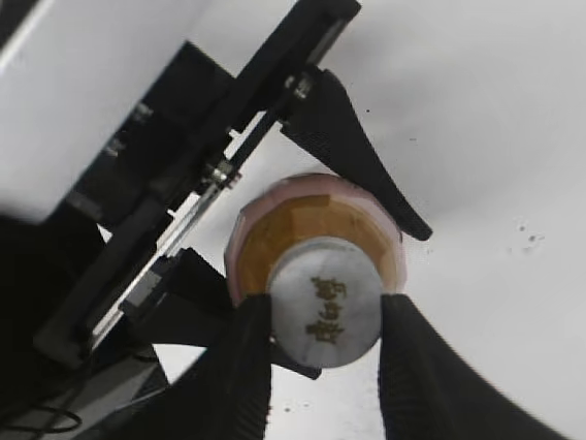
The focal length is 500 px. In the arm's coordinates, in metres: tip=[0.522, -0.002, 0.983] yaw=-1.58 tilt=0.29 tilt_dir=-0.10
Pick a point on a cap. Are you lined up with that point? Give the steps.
Cap: at (326, 302)
Where the gripper would land: (327, 335)
Gap right in the picture: about -0.001 m
Gap up in the picture: about 0.009 m
Picture right, in the arm's axes = (cos(yaw), sin(yaw)) = (cos(-1.58), sin(-1.58)) = (-0.009, -1.000)
Picture up, in the arm's axes = (-sin(yaw), cos(yaw)) = (1.000, -0.009)
Move = gap right * picture right + gap up * picture up = -0.001 * (-0.009, -1.000) + 0.009 * (1.000, -0.009) = (0.009, 0.001) m
New position = tip + move = (0.522, -0.002) + (0.009, 0.001) = (0.531, -0.001) m
Length of the move = sqrt(0.009^2 + 0.001^2) = 0.009 m
Lined up (within 0.02 m)? 0.009 < 0.02, so yes
